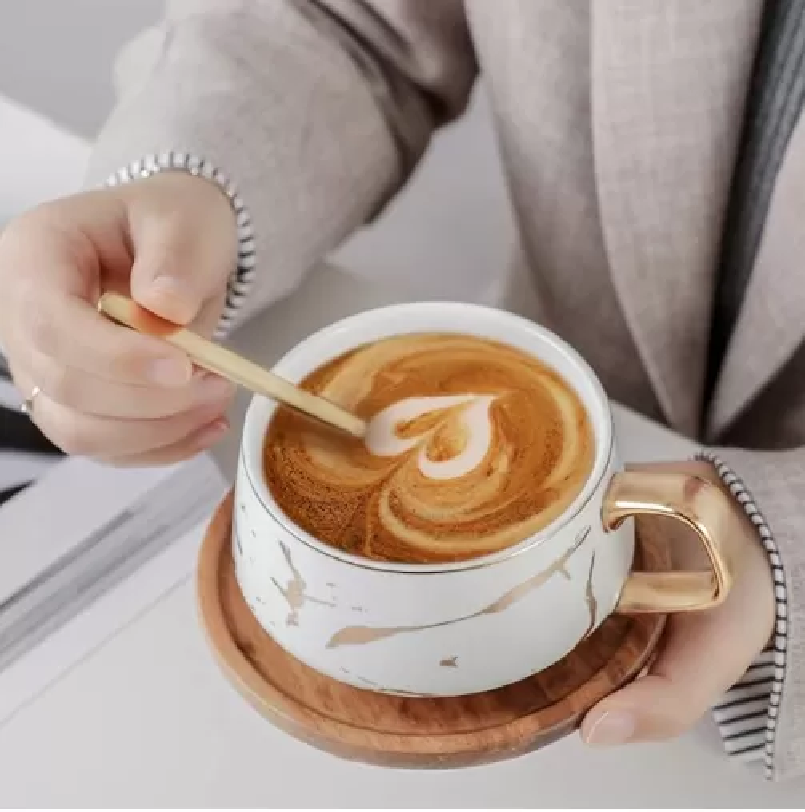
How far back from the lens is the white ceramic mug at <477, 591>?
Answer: The white ceramic mug at <477, 591> sits about 16.1 inches away.
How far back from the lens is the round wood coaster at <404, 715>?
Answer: The round wood coaster at <404, 715> sits about 17.4 inches away.
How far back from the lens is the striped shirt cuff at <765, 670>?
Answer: The striped shirt cuff at <765, 670> sits about 18.8 inches away.
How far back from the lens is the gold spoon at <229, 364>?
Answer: The gold spoon at <229, 364> sits about 17.3 inches away.
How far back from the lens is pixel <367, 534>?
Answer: Pixel <367, 534> sits about 16.8 inches away.
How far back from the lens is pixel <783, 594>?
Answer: Pixel <783, 594> sits about 18.1 inches away.
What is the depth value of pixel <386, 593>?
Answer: Looks like 16.1 inches.
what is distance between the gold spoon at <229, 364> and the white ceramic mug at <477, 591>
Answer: They're about 3.4 inches apart.
